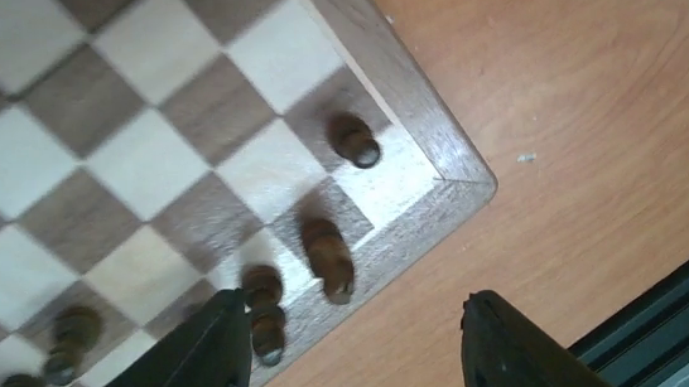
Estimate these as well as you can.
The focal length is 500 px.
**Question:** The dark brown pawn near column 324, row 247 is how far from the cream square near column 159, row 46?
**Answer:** 8.8 cm

